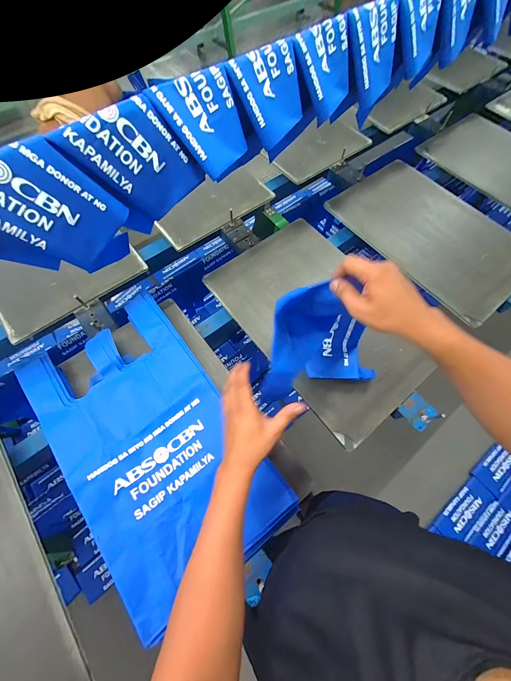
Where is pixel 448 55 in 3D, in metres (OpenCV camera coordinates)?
(0.516, -0.762, 0.698)

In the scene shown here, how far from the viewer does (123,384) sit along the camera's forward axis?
601 mm

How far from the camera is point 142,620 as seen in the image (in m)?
0.424

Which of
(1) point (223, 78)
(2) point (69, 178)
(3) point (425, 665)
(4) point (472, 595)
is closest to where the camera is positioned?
(3) point (425, 665)

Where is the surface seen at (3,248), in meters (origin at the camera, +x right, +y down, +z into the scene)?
(-0.402, -0.148, 0.417)

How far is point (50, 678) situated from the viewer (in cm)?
44.3

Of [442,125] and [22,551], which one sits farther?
[442,125]

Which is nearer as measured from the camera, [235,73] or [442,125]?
[235,73]

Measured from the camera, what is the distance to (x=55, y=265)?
1.591ft

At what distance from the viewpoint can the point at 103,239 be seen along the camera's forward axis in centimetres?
48.7

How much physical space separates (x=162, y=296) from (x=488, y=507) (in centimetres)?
178.9

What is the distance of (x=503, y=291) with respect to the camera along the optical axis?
77.5 cm

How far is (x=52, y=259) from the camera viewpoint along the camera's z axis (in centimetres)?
47.2

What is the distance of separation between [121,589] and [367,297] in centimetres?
61.0

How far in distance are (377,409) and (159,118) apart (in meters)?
0.728

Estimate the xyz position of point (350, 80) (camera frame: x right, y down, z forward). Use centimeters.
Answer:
(21.7, -59.4, 59.5)

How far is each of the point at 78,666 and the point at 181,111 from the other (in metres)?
0.956

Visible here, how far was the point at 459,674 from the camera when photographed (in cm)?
16.6

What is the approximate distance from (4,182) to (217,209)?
0.625 m

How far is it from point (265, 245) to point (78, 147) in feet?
1.705

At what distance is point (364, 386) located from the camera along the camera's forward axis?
24.74 inches

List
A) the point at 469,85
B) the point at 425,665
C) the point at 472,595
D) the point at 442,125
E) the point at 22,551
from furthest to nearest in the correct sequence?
1. the point at 469,85
2. the point at 442,125
3. the point at 22,551
4. the point at 472,595
5. the point at 425,665

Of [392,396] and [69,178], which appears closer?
[69,178]
